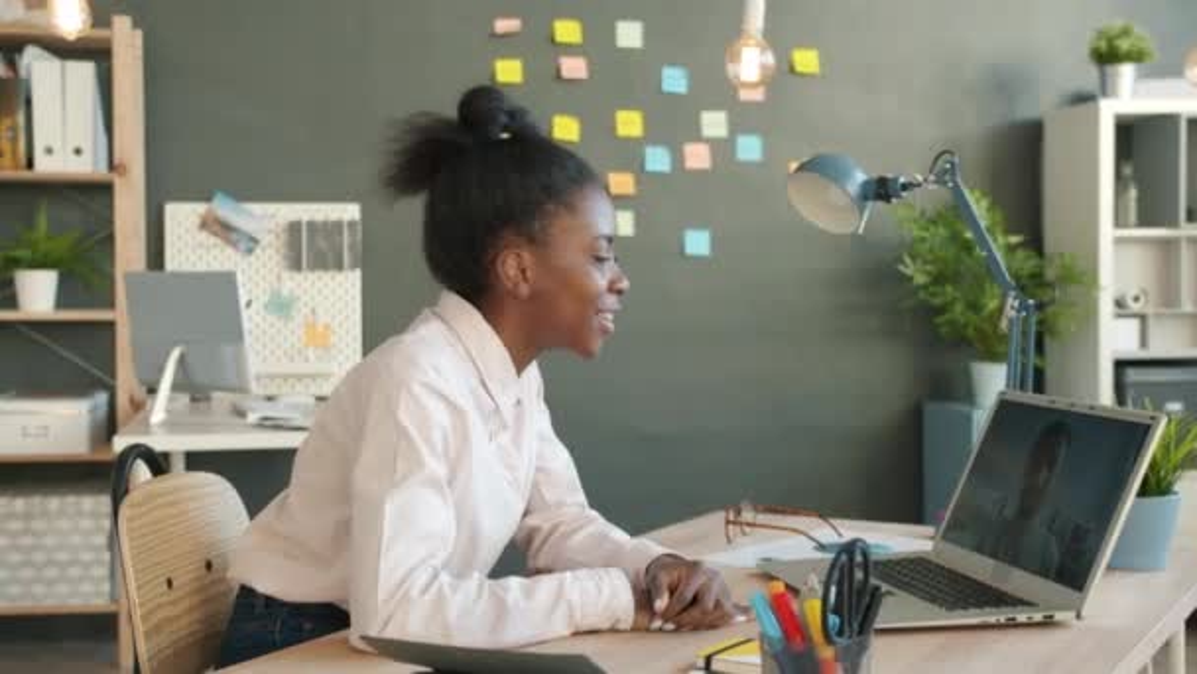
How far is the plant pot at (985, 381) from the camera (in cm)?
443.0
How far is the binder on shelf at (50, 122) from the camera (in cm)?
410.5
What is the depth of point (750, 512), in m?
2.25
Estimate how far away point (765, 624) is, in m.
1.12
